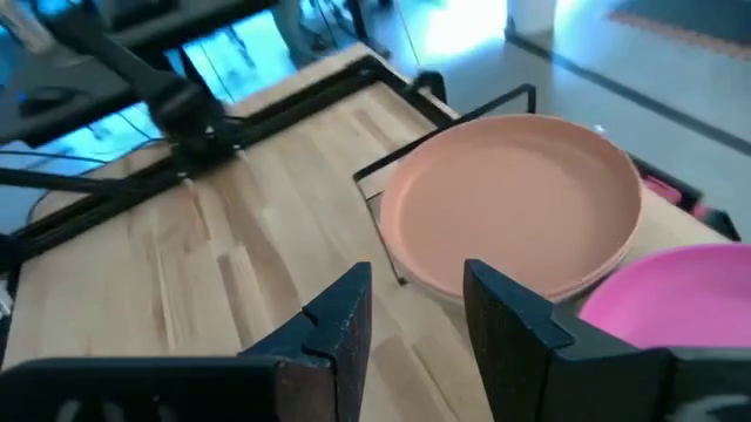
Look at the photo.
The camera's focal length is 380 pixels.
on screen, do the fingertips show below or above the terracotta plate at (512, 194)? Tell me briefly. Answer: The fingertips appear below the terracotta plate at (512, 194) in the camera image.
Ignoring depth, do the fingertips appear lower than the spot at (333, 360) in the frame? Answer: No.
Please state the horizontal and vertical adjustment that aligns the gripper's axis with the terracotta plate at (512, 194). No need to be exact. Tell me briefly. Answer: Shift 10 centimeters right and 5 centimeters down.
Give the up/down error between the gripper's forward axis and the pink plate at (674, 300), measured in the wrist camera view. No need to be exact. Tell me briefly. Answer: 7 centimeters down.
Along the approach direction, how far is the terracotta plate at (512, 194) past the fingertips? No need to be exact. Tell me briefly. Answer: 22 centimeters along the approach axis.
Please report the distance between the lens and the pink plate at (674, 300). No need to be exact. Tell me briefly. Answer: Depth: 22 centimeters.
